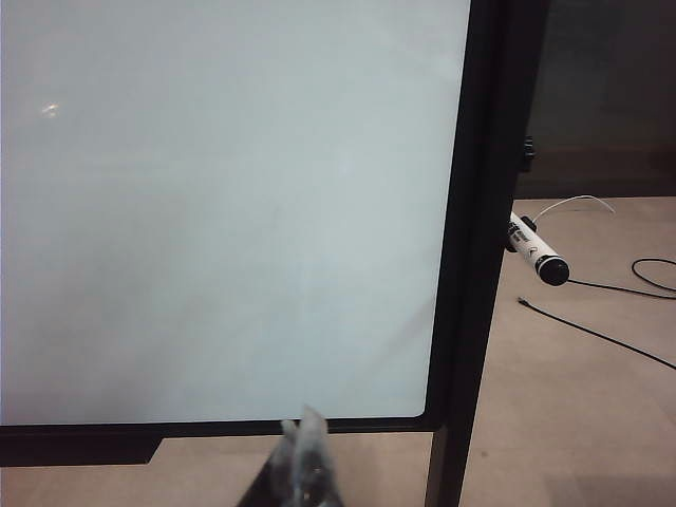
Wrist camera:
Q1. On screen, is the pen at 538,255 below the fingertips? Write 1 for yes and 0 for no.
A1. 0

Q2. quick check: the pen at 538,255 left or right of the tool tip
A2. Right

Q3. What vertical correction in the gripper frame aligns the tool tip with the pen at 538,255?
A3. Down 58 millimeters

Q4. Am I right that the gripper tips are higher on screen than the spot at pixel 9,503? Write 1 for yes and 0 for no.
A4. 1

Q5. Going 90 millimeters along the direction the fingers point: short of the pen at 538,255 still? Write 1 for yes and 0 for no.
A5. 1

